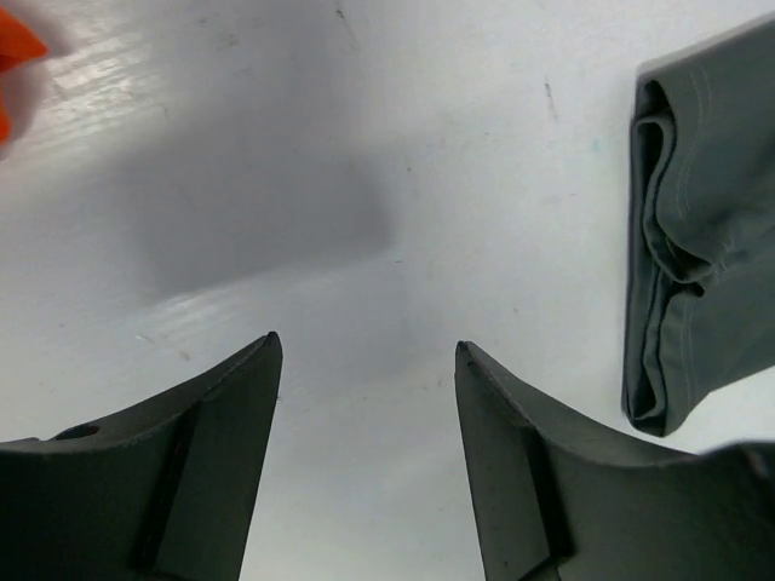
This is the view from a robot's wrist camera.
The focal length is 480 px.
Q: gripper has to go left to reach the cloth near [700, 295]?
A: no
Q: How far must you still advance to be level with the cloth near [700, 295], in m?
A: approx. 0.078 m
